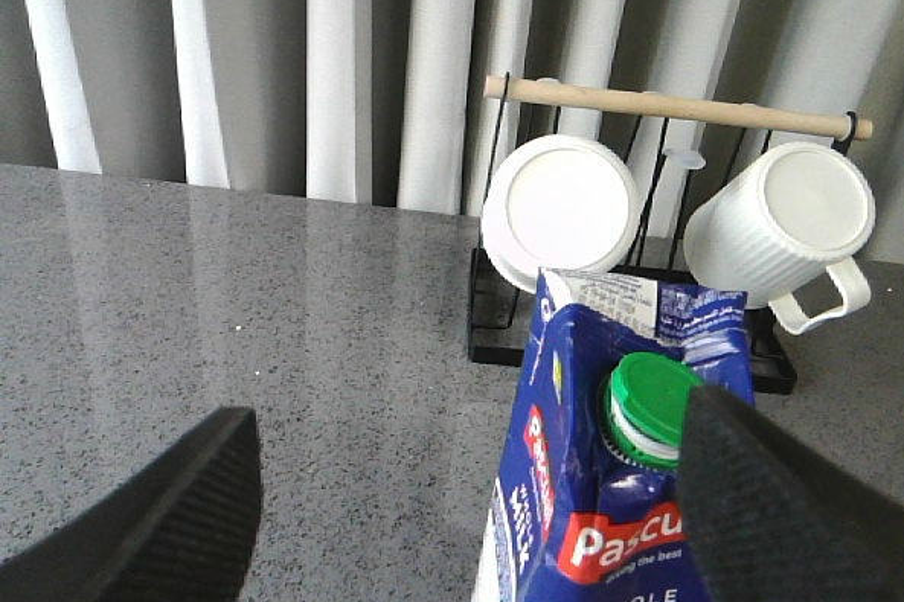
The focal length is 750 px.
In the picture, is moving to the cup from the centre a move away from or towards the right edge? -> towards
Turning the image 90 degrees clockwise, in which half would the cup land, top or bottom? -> bottom
